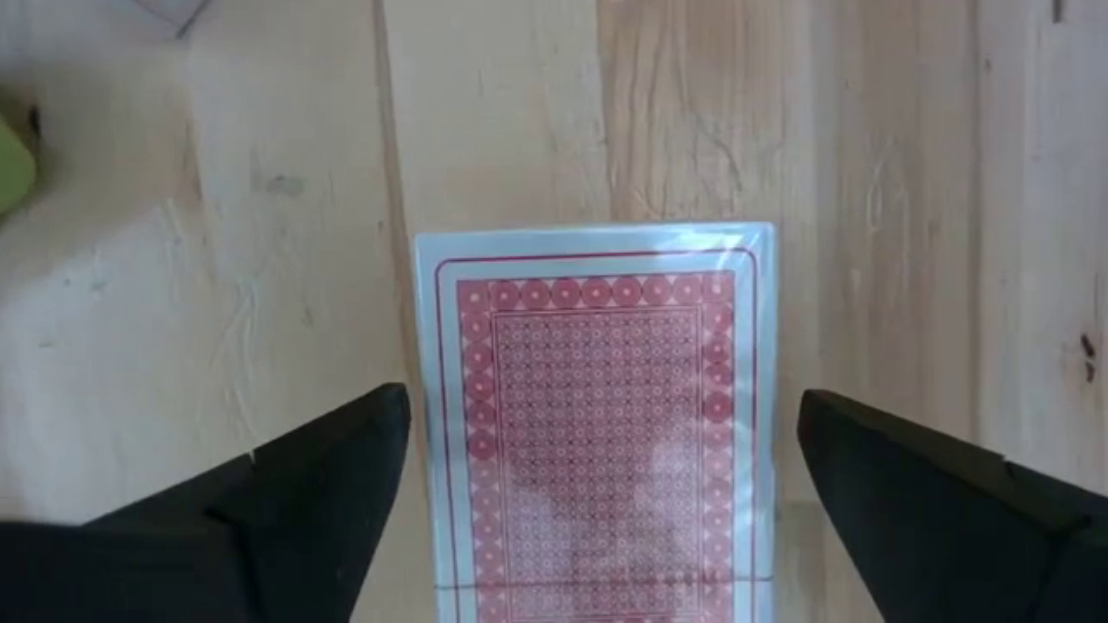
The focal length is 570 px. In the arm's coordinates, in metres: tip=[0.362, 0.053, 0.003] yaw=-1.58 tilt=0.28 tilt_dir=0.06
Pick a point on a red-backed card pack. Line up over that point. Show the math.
Red-backed card pack: at (599, 416)
Spot straight below the gripper: (605, 396)
Error right in the image ~ -0.002 m
Error up in the image ~ -0.004 m
Image right, in the arm's axes = (cos(yaw), sin(yaw)) = (cos(-1.58), sin(-1.58)) = (-0.009, -1.000)
Image up, in the arm's axes = (-sin(yaw), cos(yaw)) = (1.000, -0.009)
Move = error right * image right + error up * image up = -0.002 * (-0.009, -1.000) + (-0.004) * (1.000, -0.009) = (-0.004, 0.002) m
Goal = tip + move = (0.362, 0.053) + (-0.004, 0.002) = (0.358, 0.055) m
Length of the move = sqrt((-0.004)**2 + 0.002**2) = 0.004 m
Lined up before moving (within 0.02 m)? 0.004 < 0.02, so yes
